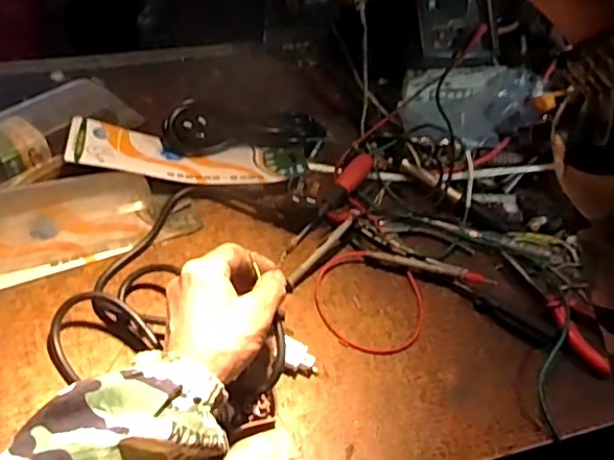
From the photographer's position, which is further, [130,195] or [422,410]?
[130,195]

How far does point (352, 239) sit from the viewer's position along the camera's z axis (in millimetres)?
617

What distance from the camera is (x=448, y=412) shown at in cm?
50.0

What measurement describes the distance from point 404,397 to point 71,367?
27.4 cm

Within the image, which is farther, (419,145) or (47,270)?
(419,145)

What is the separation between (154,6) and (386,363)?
155.0 centimetres

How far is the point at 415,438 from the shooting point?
1.574 ft

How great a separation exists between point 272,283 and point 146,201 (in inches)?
8.02

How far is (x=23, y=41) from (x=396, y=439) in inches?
66.65

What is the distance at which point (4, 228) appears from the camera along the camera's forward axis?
565mm

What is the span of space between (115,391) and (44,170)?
1.151 ft

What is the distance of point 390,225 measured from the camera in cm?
62.7

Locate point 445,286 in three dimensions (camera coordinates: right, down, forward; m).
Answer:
(0.133, 0.055, 0.590)

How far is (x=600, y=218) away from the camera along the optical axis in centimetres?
24.0

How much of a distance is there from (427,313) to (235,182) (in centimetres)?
23.6

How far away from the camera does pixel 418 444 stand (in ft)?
1.57

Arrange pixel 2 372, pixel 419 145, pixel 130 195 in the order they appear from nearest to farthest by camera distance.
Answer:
1. pixel 2 372
2. pixel 130 195
3. pixel 419 145

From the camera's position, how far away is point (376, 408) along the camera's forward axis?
496 mm

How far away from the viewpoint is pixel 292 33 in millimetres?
826

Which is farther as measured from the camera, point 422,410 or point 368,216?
point 368,216

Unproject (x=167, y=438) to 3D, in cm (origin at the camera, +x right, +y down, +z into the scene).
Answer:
(-8.4, 12.6, 36.0)

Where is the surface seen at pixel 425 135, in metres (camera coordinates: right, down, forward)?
(0.134, -0.107, 0.705)

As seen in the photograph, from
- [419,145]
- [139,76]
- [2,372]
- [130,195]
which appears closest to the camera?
[2,372]
